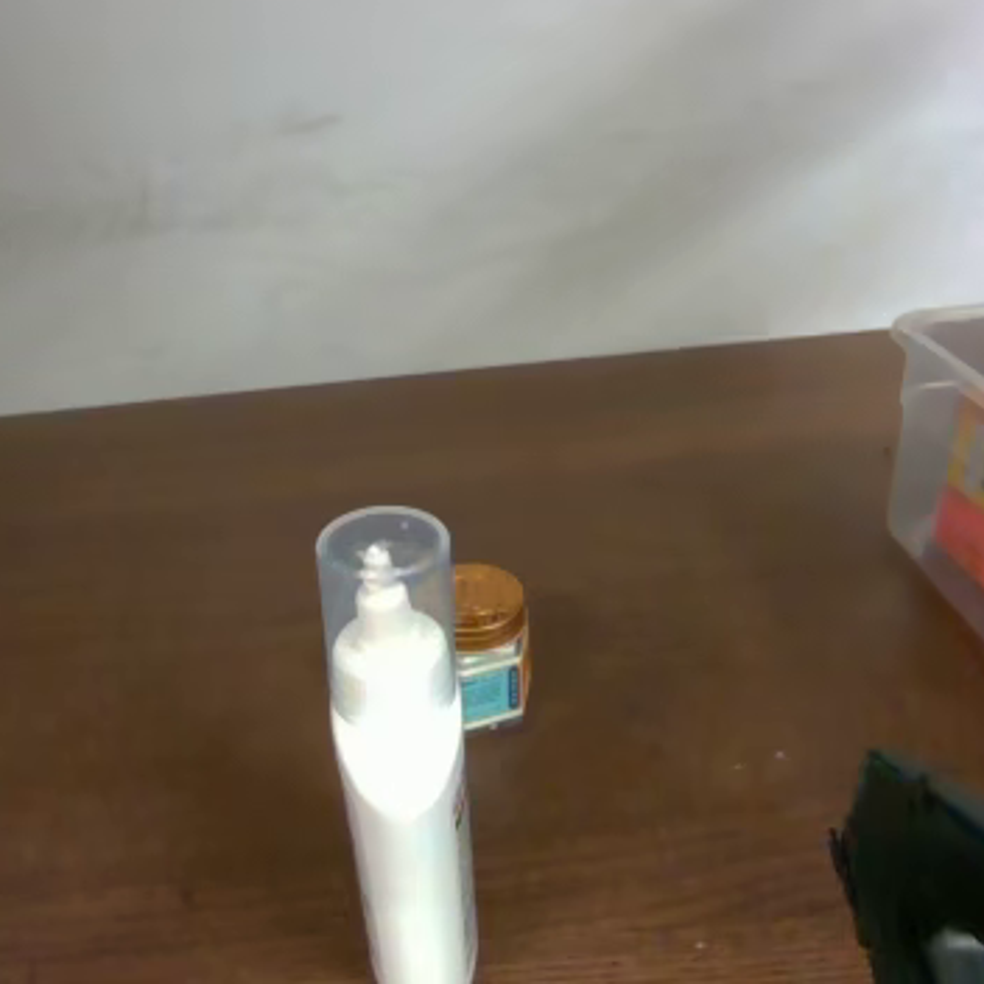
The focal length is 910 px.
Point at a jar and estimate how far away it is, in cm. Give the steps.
Location: (490, 644)
Edge pixels: (493, 566), (493, 725)
Apparent span = 725 - 566 = 159 px
Actual span ≈ 5.9 cm
Distance from the camera = focal length · actual span / apparent span = 910 · 5.9 / 159 = 33.8 cm
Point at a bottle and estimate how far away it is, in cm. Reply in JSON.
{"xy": [403, 761], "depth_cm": 19.5}
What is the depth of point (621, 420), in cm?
54.5
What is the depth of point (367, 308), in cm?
61.2
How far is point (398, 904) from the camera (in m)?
0.22
